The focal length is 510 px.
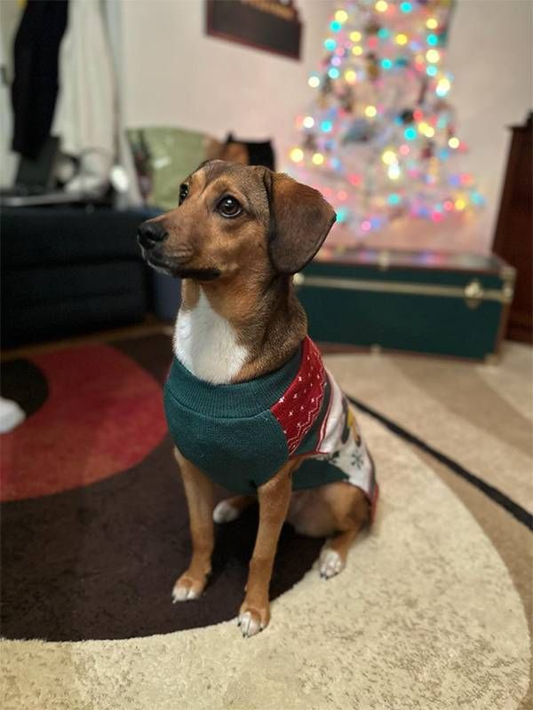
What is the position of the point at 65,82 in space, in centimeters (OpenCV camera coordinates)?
(-105, -142, 268)

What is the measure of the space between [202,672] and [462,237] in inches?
130

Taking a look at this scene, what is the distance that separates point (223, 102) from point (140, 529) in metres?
2.85

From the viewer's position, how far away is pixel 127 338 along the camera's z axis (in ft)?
8.51

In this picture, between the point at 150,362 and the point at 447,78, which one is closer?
the point at 150,362

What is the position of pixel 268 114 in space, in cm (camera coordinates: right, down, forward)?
(2, -165, 352)

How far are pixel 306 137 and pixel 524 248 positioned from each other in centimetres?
156

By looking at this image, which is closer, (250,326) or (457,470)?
(250,326)

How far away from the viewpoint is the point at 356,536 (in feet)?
4.24

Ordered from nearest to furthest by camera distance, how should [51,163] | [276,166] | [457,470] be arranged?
[457,470], [51,163], [276,166]

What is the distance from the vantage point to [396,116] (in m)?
3.21

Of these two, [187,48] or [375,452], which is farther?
[187,48]

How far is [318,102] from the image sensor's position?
335 centimetres

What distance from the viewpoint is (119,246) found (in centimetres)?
251

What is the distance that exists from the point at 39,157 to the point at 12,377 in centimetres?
137

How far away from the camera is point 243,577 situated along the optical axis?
3.79ft

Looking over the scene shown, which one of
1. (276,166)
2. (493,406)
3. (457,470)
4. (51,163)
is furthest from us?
(276,166)

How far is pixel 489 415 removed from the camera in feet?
6.62

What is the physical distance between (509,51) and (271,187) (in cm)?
296

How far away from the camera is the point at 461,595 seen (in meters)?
1.13

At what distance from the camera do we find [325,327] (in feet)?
8.58

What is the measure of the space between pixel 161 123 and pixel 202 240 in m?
2.50

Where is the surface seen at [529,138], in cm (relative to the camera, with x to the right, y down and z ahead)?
(135, -111, 263)
